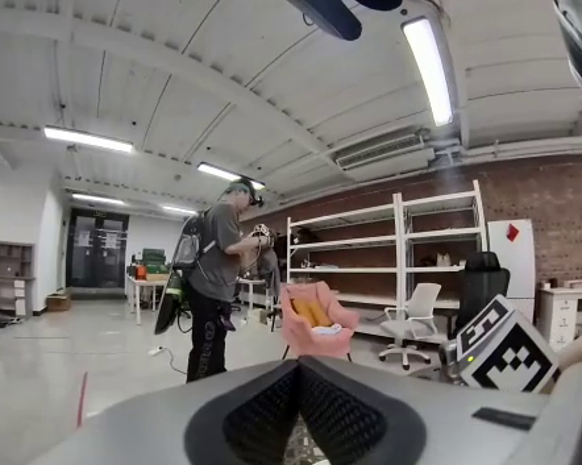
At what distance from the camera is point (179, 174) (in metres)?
3.375

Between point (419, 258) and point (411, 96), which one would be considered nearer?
point (411, 96)

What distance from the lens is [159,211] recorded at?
4.338 m

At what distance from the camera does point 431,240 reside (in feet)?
7.070

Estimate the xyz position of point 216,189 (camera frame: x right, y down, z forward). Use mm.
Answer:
(-1565, -951, 4062)

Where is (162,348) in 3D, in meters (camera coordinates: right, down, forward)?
(-1.363, 1.181, 1.624)

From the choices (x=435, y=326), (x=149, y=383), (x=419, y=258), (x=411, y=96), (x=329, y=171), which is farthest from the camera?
(x=329, y=171)

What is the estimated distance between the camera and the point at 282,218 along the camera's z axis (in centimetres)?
448.0

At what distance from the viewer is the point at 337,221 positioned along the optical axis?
10.279 feet

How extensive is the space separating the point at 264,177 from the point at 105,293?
4.399m

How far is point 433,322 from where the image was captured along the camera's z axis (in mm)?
1579

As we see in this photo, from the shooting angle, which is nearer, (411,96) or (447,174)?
(411,96)

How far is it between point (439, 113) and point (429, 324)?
6.702 feet

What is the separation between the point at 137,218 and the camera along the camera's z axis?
13.456 ft

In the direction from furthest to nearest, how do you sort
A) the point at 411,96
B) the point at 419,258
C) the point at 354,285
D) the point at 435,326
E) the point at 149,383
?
the point at 354,285 > the point at 419,258 > the point at 411,96 > the point at 435,326 > the point at 149,383

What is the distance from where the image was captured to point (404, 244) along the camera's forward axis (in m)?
2.128

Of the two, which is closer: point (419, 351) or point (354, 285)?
point (419, 351)

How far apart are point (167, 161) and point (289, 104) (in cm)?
216.5

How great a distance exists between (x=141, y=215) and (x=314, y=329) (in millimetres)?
4840

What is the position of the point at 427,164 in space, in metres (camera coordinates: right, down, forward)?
(1.934, -1.033, 2.510)

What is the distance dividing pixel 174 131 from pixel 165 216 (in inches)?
110.69

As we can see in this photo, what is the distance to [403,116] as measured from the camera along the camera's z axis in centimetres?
208.4

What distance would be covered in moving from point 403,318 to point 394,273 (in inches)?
27.87
